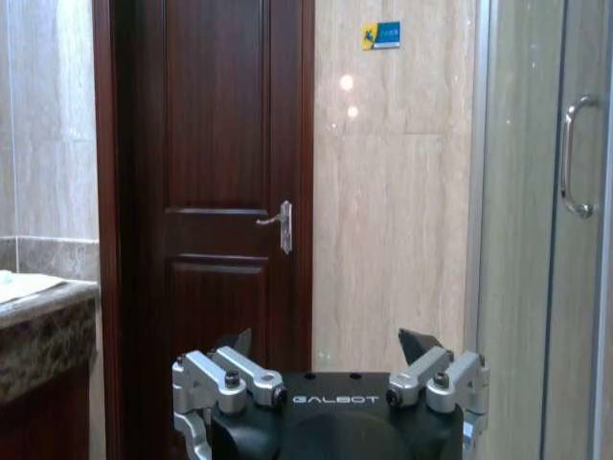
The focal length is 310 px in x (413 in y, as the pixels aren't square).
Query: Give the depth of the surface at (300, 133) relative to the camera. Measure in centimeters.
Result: 105.0 cm
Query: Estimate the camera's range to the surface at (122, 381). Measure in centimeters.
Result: 123.1 cm
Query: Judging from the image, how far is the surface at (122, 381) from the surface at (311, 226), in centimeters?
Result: 90.0 cm
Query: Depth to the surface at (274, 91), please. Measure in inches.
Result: 45.9 in
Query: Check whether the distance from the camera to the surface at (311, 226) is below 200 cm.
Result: yes
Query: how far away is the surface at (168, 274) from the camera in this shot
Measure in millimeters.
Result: 1274 mm
